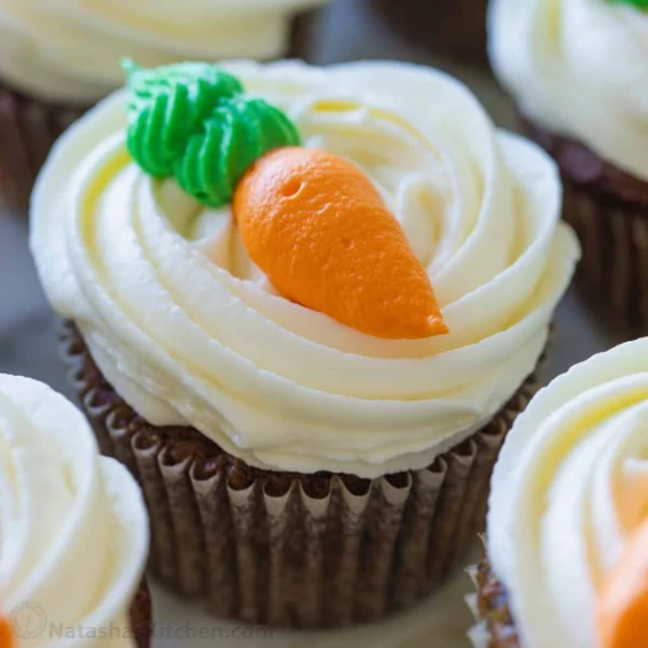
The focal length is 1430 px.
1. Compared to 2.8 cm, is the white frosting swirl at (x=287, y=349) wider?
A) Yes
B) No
A
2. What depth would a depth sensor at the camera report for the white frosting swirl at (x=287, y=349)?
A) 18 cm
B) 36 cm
A
